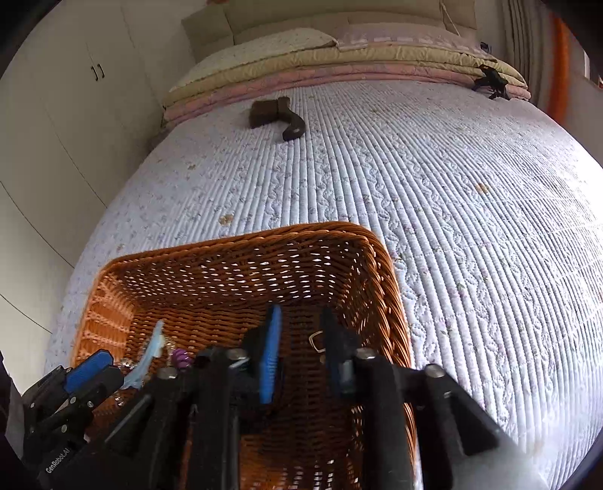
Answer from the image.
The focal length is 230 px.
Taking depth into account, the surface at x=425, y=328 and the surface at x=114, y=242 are 48.3 centimetres apart.
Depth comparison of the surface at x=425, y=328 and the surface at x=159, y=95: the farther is the surface at x=159, y=95.
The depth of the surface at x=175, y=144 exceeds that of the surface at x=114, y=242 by 24.8 centimetres.
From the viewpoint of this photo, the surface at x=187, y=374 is 6.6 centimetres away.
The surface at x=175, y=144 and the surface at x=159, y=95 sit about 130.0 centimetres from each other.
